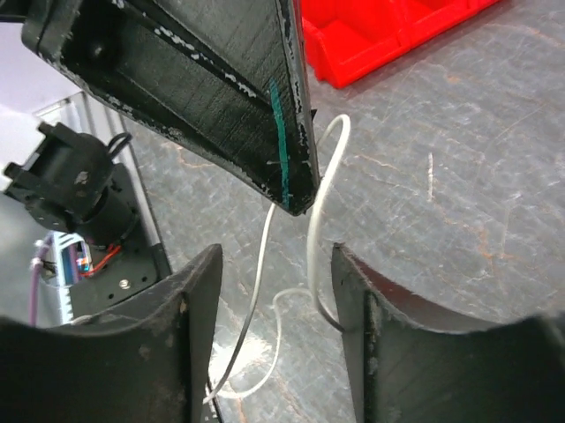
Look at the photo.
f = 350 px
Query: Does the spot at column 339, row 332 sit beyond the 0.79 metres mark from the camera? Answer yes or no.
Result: No.
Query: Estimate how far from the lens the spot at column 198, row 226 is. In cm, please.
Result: 41.3 centimetres.
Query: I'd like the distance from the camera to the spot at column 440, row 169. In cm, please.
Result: 39.7 centimetres.
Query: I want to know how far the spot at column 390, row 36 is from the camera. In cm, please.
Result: 45.9 centimetres.
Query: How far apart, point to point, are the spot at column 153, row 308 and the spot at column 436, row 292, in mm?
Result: 311 millimetres.
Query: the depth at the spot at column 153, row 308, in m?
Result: 0.082 metres.
